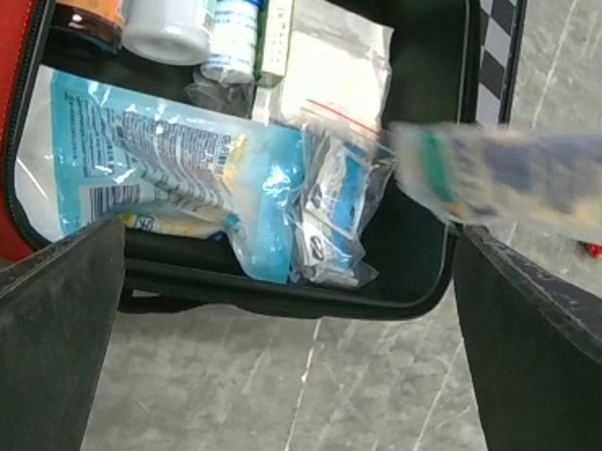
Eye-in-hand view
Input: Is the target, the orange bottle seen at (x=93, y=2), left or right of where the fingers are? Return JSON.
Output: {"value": "left"}
